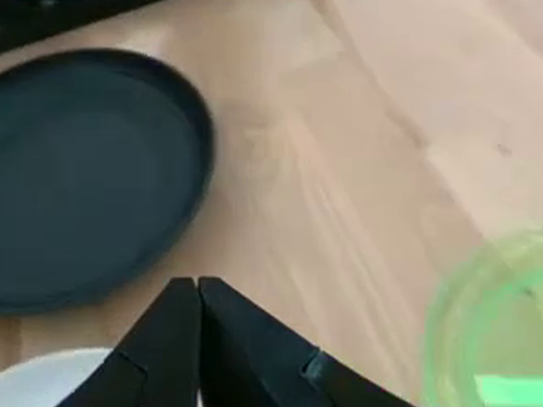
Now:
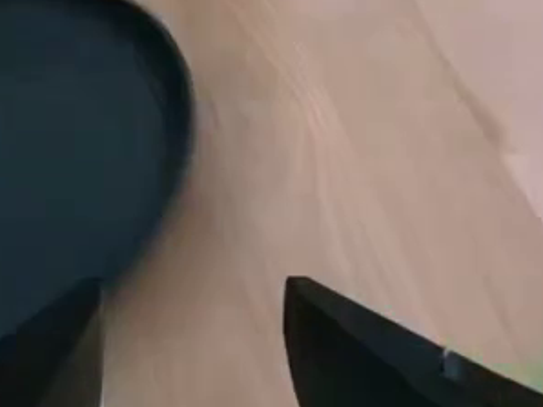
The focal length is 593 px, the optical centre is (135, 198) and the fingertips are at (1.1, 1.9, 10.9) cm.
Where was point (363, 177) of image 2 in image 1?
[331, 172]
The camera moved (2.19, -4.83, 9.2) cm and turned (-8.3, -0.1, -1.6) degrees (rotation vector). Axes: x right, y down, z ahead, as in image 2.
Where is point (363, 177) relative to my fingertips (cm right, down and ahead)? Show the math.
Match in image 1: (331, 172)
Lens distortion: small
Without the rotation = (331, 172) rotated by (8.3, 0.1, 1.6) degrees = (337, 90)
Parallax in y = 90 - 177 = -87 px
Pixels from centre = 90 - 198 = -108 px
Depth = (focal length * move down - pixels from centre * move ahead) / parallax = (593 * (-4.83) - (-108) * 9.2) / (-87) = (-2864.19 - (-993.6)) / (-87) = -1870.59 / (-87) = 21.5 cm
Right of the camera = (x - centre x) * depth / focal length = (363 - 135) * 21.5 / 593 = 8.3 cm
Down from the camera = (y - centre y) * depth / focal length = (177 - 198) * 21.5 / 593 = -0.8 cm
From the fingertips = (right, down, depth) - fingertips = (8.3, -0.8, 21.5) - (1.1, 1.9, 10.9) = (7.2, -2.7, 10.6) cm
Between the fingers? no
